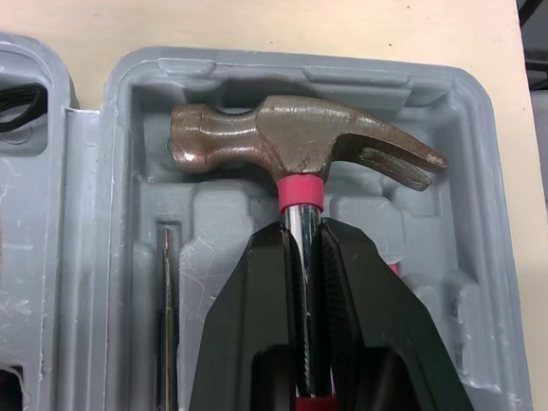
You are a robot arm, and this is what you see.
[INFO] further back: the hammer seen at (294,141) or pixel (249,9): pixel (249,9)
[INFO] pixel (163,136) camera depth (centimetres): 11.6
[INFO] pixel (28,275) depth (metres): 0.089
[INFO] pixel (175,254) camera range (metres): 0.106
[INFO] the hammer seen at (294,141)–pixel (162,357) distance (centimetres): 6.8
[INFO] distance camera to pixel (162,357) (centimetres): 10.0
